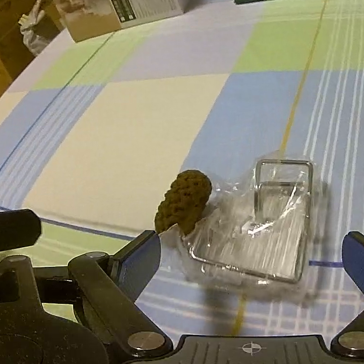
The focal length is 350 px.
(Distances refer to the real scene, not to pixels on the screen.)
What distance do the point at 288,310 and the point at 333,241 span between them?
1.79 inches

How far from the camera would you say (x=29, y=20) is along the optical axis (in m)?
0.949

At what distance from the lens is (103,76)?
39.6 centimetres

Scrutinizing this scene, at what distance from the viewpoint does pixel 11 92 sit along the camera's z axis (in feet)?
1.556

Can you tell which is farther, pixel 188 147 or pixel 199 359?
pixel 188 147

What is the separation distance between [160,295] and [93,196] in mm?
106

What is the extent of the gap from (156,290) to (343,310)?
4.13 inches

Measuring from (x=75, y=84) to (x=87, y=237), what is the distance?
0.746ft

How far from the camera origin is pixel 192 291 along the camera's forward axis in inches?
7.76

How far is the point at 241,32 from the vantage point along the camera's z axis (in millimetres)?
357

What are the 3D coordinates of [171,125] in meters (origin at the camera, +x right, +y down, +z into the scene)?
(-0.009, -0.046, 0.296)

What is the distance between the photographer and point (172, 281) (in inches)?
8.11

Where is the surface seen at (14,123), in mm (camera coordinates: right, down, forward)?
(-209, -66, 408)

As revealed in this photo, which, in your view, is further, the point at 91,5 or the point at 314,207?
the point at 91,5

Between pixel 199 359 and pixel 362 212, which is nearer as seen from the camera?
pixel 199 359

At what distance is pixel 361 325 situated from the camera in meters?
0.060

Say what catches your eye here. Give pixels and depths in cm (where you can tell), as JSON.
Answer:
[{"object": "brown hair tie", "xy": [184, 203]}, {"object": "cloth", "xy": [165, 126], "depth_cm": 29.7}, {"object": "clear packet", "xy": [267, 232]}]

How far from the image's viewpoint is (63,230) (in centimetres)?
26.4
